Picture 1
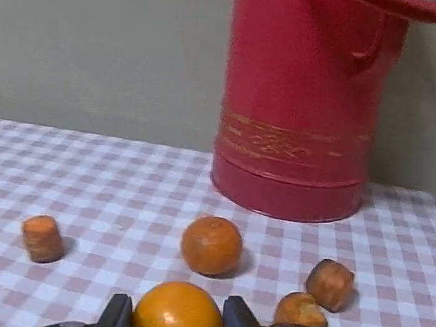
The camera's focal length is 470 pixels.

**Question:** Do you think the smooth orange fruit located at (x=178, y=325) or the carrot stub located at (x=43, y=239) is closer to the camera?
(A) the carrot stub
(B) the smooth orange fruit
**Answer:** (B)

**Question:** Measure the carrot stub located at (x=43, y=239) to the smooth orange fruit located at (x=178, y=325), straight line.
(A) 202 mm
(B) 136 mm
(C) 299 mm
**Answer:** (A)

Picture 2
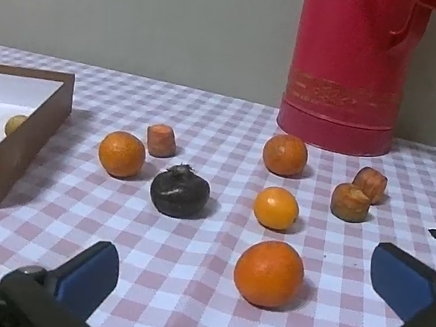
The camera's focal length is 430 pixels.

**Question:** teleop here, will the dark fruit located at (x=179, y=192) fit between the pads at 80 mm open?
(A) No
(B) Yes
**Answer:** (B)

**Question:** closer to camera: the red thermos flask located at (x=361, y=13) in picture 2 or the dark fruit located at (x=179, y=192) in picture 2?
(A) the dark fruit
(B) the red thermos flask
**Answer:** (A)

